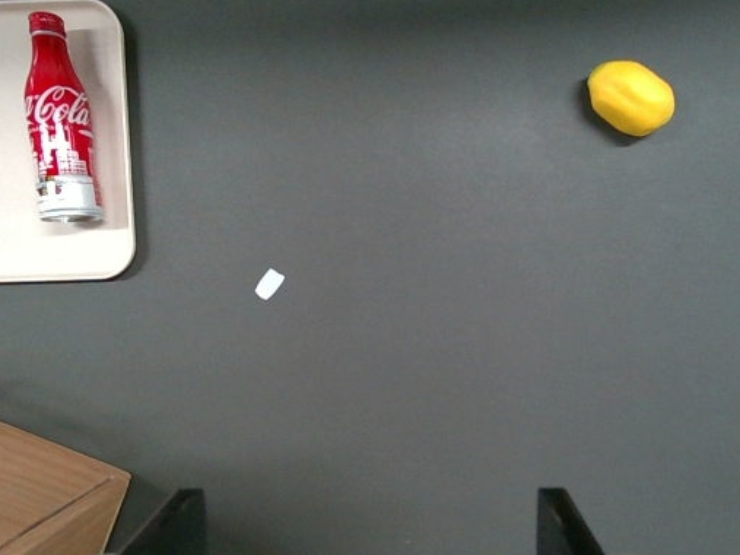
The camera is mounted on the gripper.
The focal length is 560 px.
Q1. Need depth of the point at (89, 228) from the camera.
A1. 0.571 m

Q2. How far off is the point at (286, 345) from whoever took this picture?
A2. 0.556 m

Q3. How far is the point at (355, 200) from me, looking through this camera?
A3. 0.553 m

Q4. What is the direct line distance between the point at (514, 360) and the point at (89, 228)?
A4. 0.438 m

